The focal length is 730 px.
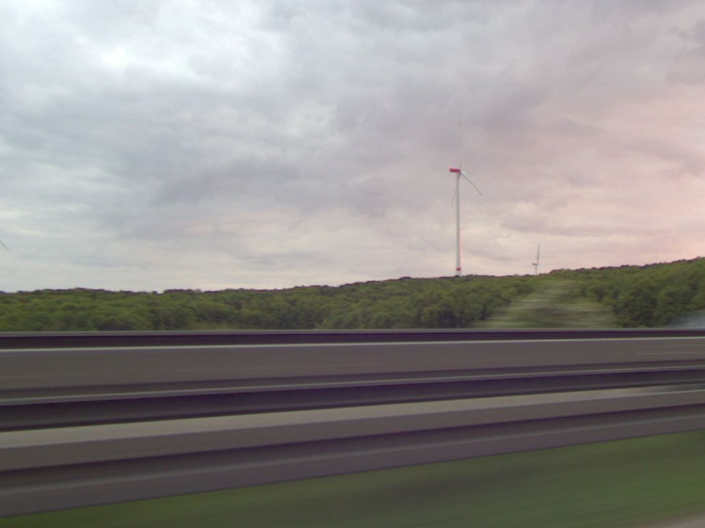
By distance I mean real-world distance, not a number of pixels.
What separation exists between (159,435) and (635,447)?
5252mm

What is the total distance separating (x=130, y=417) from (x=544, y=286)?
2662 cm

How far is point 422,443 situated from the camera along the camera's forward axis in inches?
174

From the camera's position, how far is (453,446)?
4458mm

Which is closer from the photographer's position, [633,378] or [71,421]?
[71,421]

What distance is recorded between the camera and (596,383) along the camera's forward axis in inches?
319

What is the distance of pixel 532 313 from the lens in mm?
29049

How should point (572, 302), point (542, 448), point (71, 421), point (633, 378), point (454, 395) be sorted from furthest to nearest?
point (572, 302)
point (633, 378)
point (454, 395)
point (71, 421)
point (542, 448)

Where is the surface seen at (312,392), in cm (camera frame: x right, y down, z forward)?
(-35, 108, 640)

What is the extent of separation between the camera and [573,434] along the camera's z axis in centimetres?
499

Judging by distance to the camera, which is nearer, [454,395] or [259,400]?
[259,400]

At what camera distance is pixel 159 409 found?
5.80m

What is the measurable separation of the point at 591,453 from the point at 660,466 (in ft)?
1.72

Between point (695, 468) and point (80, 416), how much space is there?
4879mm

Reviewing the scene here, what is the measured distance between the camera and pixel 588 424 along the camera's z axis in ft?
16.8

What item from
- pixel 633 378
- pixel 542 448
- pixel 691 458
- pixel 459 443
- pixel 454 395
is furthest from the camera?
pixel 633 378

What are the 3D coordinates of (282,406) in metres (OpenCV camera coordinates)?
(-0.59, 1.18, 6.26)

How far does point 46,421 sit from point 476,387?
3.84 m

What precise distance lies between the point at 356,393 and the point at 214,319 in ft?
58.0

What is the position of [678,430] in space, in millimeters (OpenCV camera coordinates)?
(2537, 1243, 5486)

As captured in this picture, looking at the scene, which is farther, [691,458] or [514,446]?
[691,458]

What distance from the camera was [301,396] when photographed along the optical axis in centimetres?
637

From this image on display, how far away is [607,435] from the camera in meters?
5.14
